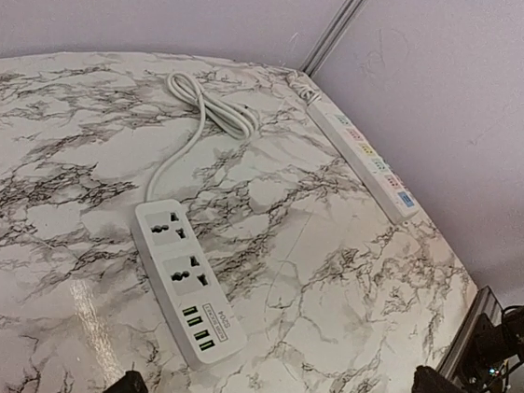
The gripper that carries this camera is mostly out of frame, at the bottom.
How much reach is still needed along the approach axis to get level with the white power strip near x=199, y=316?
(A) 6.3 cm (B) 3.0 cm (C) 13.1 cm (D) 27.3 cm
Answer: C
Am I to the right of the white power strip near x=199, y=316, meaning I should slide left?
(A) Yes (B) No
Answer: A
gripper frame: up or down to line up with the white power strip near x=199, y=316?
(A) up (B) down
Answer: B
